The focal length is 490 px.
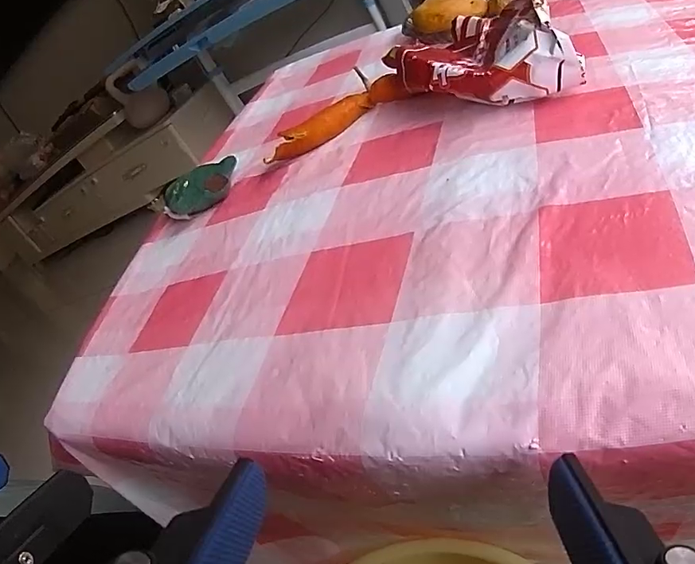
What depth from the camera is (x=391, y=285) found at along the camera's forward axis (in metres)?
0.198

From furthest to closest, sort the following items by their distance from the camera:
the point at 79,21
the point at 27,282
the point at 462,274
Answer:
1. the point at 27,282
2. the point at 79,21
3. the point at 462,274

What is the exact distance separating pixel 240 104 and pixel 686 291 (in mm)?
1641

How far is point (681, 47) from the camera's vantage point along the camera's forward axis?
0.779ft

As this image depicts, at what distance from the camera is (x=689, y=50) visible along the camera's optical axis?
230 millimetres

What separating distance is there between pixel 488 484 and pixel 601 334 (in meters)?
0.058

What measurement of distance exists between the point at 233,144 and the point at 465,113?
237 millimetres

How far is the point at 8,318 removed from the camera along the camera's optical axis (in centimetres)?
227.9

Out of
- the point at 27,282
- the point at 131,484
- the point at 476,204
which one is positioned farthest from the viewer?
the point at 27,282

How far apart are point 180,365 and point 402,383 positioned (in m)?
0.123

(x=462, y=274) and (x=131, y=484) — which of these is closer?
(x=462, y=274)

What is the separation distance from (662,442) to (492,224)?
115 mm

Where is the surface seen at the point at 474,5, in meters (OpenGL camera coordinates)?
(0.105, 0.253, -0.380)

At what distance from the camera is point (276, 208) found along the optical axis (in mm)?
299

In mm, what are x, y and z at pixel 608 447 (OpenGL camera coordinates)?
(69, -43, -112)

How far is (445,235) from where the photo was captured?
204mm

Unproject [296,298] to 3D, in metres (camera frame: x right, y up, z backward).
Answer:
(-0.023, -0.007, -0.222)

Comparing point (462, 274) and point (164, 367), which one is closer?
point (462, 274)

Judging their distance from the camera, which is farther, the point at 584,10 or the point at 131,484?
the point at 584,10

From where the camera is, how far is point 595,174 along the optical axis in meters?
0.188

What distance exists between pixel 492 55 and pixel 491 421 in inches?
8.84

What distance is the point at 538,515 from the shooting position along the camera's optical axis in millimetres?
150

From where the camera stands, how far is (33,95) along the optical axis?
1963mm
